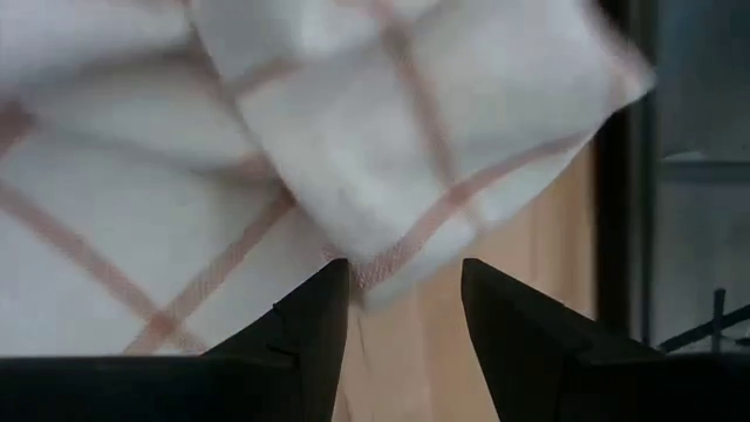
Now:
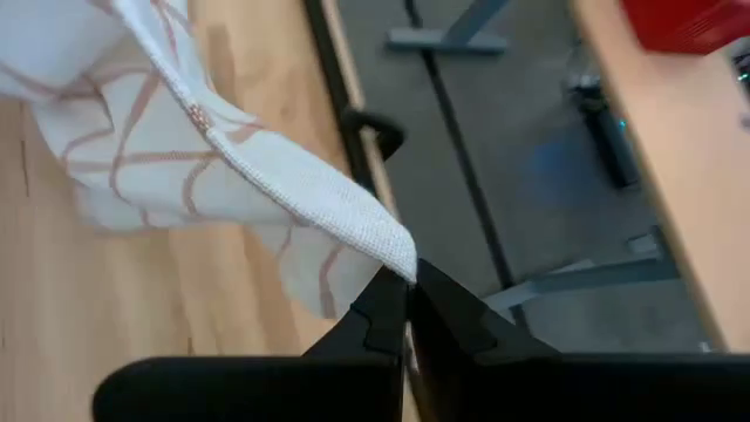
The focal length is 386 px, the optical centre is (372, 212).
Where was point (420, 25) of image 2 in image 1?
out of view
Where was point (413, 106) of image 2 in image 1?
out of view
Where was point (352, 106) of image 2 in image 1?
out of view
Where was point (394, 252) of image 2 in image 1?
moved
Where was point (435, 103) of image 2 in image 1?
out of view
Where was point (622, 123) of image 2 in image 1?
out of view
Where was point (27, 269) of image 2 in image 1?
out of view
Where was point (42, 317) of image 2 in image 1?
out of view
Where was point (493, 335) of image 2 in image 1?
on the gripper
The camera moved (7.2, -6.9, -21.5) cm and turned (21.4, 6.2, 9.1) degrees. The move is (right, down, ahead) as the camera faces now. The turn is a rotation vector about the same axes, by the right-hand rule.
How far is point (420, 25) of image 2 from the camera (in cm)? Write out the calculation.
In image 1: out of view, so can't triangulate
Depth by eye ≈ 198.2 cm
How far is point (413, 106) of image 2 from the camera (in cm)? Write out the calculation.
In image 1: out of view, so can't triangulate
Depth by eye ≈ 176.3 cm
